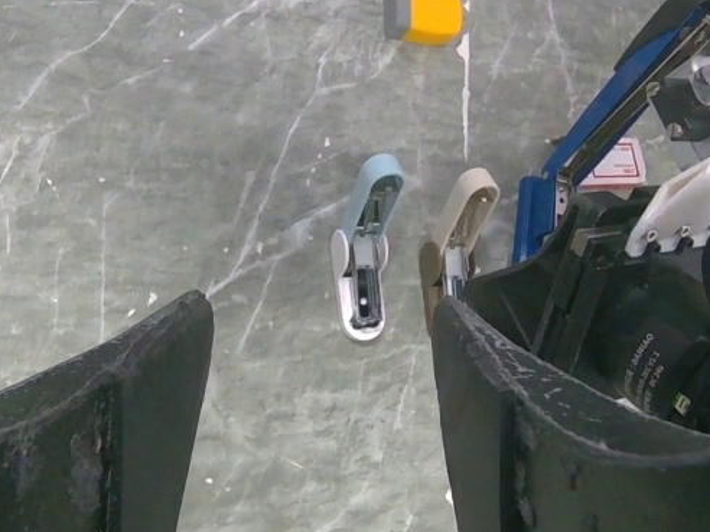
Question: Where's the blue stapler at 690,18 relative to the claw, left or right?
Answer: right

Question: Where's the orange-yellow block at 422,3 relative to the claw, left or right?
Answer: right

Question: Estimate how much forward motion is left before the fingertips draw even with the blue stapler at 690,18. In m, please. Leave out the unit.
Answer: 0.222

